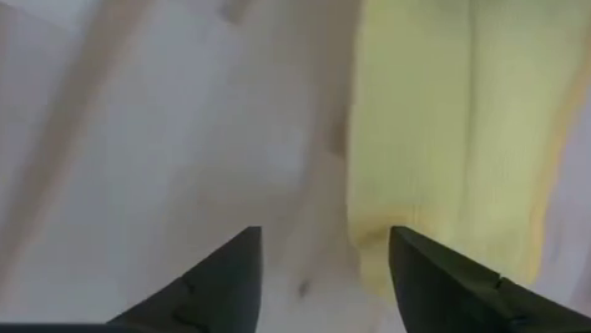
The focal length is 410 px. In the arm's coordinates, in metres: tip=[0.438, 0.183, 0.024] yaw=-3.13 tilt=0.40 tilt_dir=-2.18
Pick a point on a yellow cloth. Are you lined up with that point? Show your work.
Yellow cloth: pixel (488, 21)
Where the gripper would land: (291, 220)
Error right in the image ≈ 0.076 m
Error up in the image ≈ 0.073 m
Image right, in the arm's axes = (cos(yaw), sin(yaw)) = (cos(-3.13), sin(-3.13)) = (-1.000, -0.012)
Image up, in the arm's axes = (-sin(yaw), cos(yaw)) = (0.012, -1.000)
Move = error right × image right + error up × image up = 0.076 × (-1.000, -0.012) + 0.073 × (0.012, -1.000) = (-0.075, -0.074) m
Goal = tip + move = (0.438, 0.183) + (-0.075, -0.074) = (0.363, 0.109) m
Length of the move = √((-0.075)² + (-0.074)²) = 0.105 m
Lined up (within 0.02 m)? 0.105 ≥ 0.02, so no
